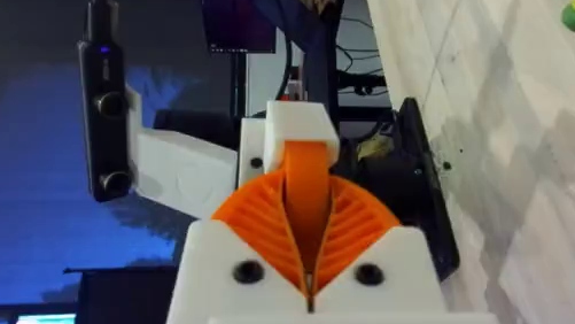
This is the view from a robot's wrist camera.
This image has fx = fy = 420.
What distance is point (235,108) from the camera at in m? around 2.40 metres
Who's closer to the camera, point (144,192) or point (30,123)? point (144,192)
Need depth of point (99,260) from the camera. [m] around 2.23 metres
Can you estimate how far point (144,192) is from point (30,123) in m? around 2.60 metres
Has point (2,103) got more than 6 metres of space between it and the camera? no
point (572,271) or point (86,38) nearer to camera point (572,271)
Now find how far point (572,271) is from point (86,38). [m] around 0.34 metres
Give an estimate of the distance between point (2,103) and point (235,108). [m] around 1.41 metres
